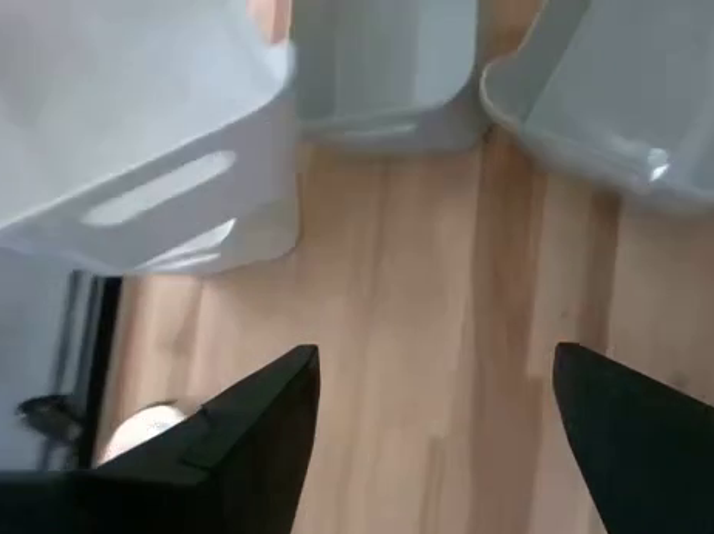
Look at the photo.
The end effector points straight at the white basket at column 660, row 93 after shifting 14.5 cm to the right and 6.0 cm up.
Only counting the approach direction, the white basket at column 660, row 93 is forward of the fingertip plane by 21.9 cm.
